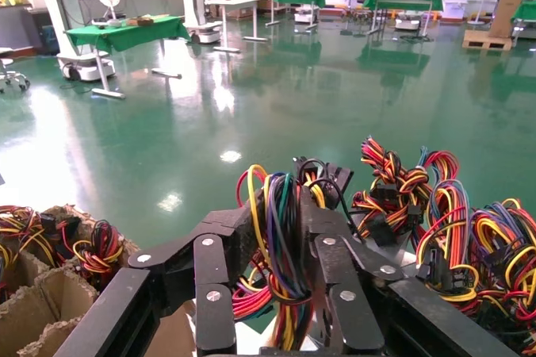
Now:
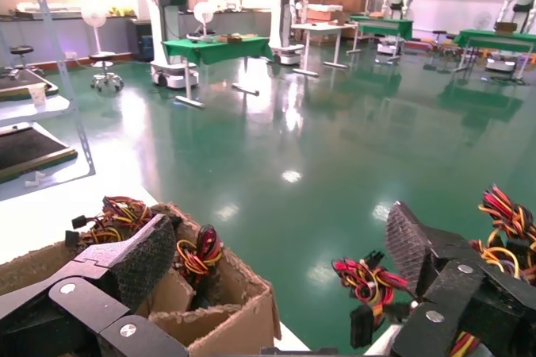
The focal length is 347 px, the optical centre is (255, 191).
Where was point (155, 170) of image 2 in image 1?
[81, 172]
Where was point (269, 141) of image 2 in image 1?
[200, 124]
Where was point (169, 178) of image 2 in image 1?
[99, 178]
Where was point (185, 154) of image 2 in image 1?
[113, 149]
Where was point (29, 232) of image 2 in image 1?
out of view
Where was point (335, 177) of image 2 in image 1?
[271, 151]
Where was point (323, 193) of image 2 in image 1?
hidden
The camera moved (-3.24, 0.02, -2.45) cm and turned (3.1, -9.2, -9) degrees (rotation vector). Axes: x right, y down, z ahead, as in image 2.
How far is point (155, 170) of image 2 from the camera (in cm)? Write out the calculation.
In image 1: (81, 172)
Lens distortion: small
Corrected for the turn = (81, 172) rotated by (-3.1, 9.2, 9) degrees = (150, 170)
Parallax in x = 150 - 155 = -5 px, too small to triangulate
Depth by eye ≈ 267.3 cm
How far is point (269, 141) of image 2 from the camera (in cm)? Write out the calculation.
In image 1: (200, 124)
Lens distortion: small
Corrected for the turn = (200, 124) rotated by (-3.1, 9.2, 9) degrees = (266, 141)
Parallax in x = 266 - 269 = -3 px, too small to triangulate
Depth by eye ≈ 310.9 cm
